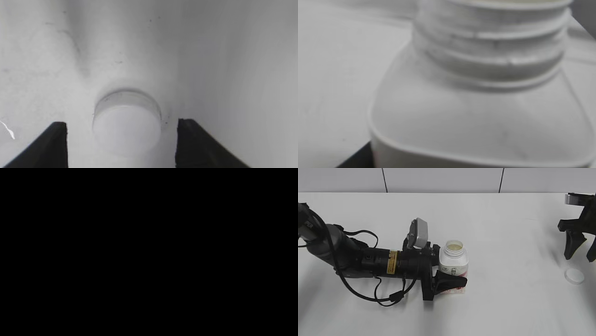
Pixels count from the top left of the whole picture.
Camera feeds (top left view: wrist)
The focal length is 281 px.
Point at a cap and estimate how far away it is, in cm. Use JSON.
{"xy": [127, 122], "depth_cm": 15.5}
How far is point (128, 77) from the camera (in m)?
0.15
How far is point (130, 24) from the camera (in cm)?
13.5
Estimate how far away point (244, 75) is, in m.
0.15
